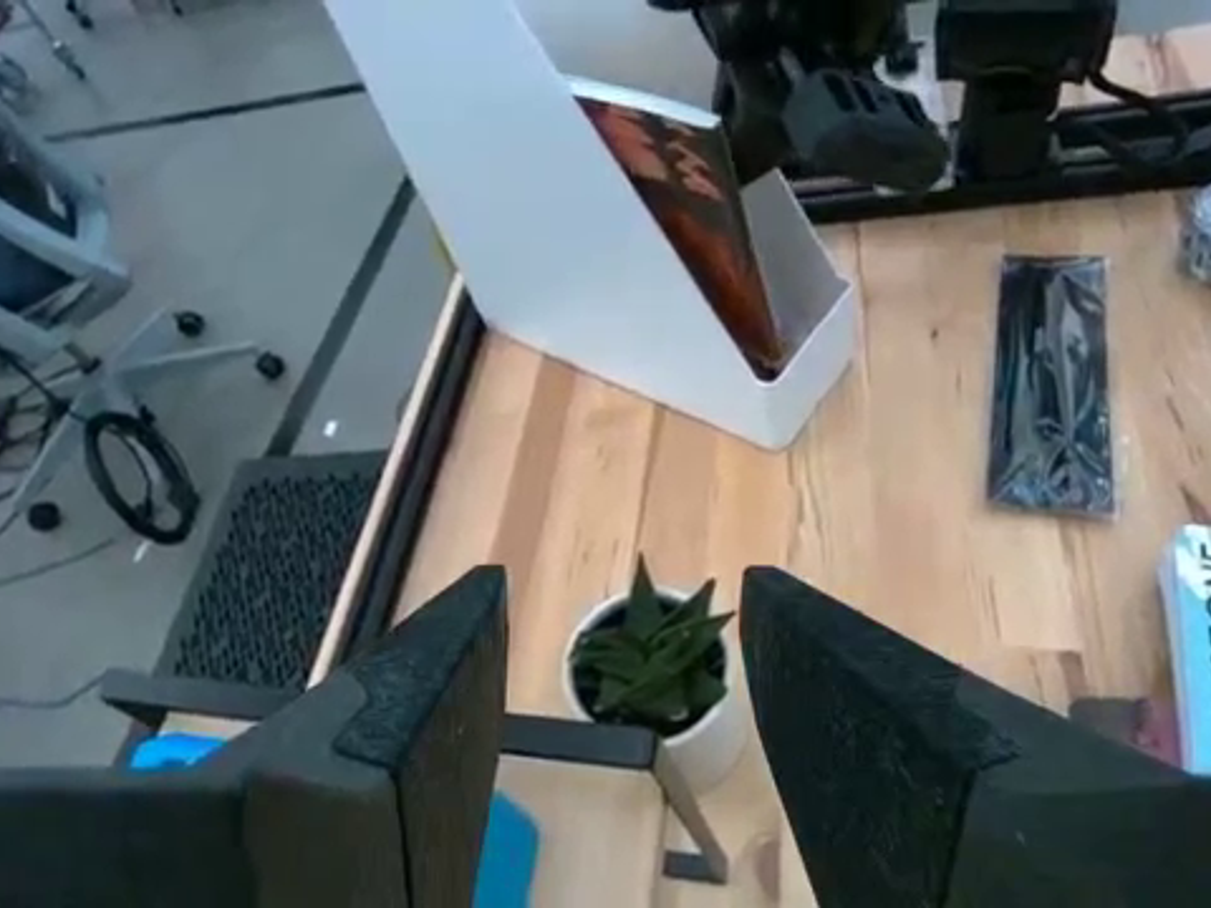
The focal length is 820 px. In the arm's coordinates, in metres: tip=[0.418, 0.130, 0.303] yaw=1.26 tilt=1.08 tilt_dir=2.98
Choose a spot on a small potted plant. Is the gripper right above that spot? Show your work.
Small potted plant: at (652, 662)
Going straight down, the gripper lands: below the picture
Offset right in the picture ≈ -0.033 m
Offset up in the picture ≈ 0.102 m
Picture right, in the arm's axes = (cos(yaw), sin(yaw)) = (cos(1.26), sin(1.26)) = (0.306, 0.952)
Picture up, in the arm's axes = (-sin(yaw), cos(yaw)) = (-0.952, 0.306)
Move = offset right × picture right + offset up × picture up = -0.033 × (0.306, 0.952) + 0.102 × (-0.952, 0.306) = (-0.107, 0.000) m
New position = tip + move = (0.418, 0.130) + (-0.107, 0.000) = (0.311, 0.130) m
Distance to move = √((-0.107)² + 0.000²) = 0.107 m
Lined up (within 0.02 m)? 0.107 ≥ 0.02, so no
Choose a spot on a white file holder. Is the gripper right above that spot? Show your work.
White file holder: at (601, 205)
Going straight down, the gripper lands: below the picture
Offset right in the picture ≈ -0.025 m
Offset up in the picture ≈ 0.308 m
Picture right, in the arm's axes = (cos(yaw), sin(yaw)) = (cos(1.26), sin(1.26)) = (0.306, 0.952)
Picture up, in the arm's axes = (-sin(yaw), cos(yaw)) = (-0.952, 0.306)
Move = offset right × picture right + offset up × picture up = -0.025 × (0.306, 0.952) + 0.308 × (-0.952, 0.306) = (-0.301, 0.070) m
New position = tip + move = (0.418, 0.130) + (-0.301, 0.070) = (0.117, 0.200) m
Distance to move = √((-0.301)² + 0.070²) = 0.309 m
Lined up (within 0.02 m)? 0.309 ≥ 0.02, so no
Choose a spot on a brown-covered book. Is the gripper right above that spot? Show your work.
Brown-covered book: at (715, 215)
Going straight down, the gripper lands: below the picture
Offset right in the picture ≈ 0.027 m
Offset up in the picture ≈ 0.281 m
Picture right, in the arm's axes = (cos(yaw), sin(yaw)) = (cos(1.26), sin(1.26)) = (0.306, 0.952)
Picture up, in the arm's axes = (-sin(yaw), cos(yaw)) = (-0.952, 0.306)
Move = offset right × picture right + offset up × picture up = 0.027 × (0.306, 0.952) + 0.281 × (-0.952, 0.306) = (-0.259, 0.112) m
New position = tip + move = (0.418, 0.130) + (-0.259, 0.112) = (0.159, 0.242) m
Distance to move = √((-0.259)² + 0.112²) = 0.282 m
Lined up (within 0.02 m)? 0.282 ≥ 0.02, so no
